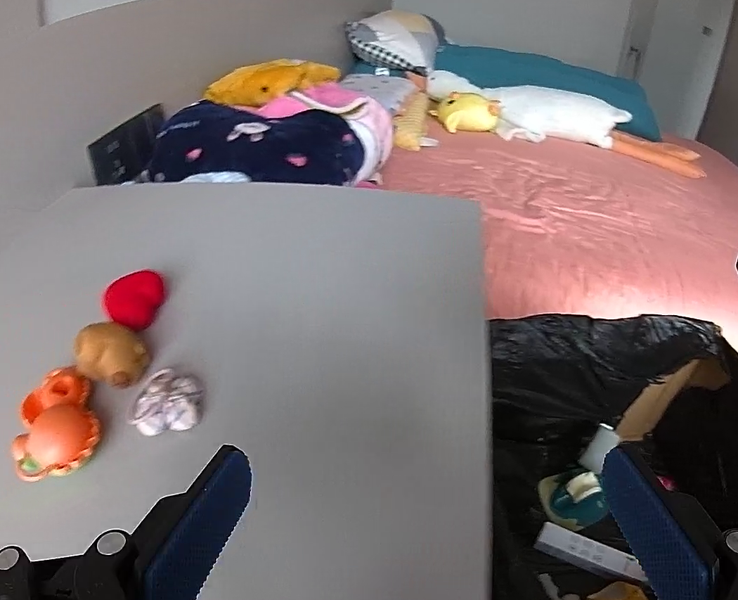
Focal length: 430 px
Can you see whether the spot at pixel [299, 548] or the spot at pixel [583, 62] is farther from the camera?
The spot at pixel [583, 62].
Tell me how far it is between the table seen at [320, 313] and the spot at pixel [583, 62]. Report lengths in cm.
roughly 299.9cm
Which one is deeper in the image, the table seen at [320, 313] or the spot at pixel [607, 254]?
The spot at pixel [607, 254] is more distant.
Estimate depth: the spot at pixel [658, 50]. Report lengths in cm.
286.2cm.
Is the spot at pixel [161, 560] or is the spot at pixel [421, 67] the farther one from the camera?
My answer is the spot at pixel [421, 67].
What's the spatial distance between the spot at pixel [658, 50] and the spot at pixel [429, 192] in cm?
About 375.2cm, straight-line.
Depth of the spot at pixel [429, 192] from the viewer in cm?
I'd estimate 99.0cm.
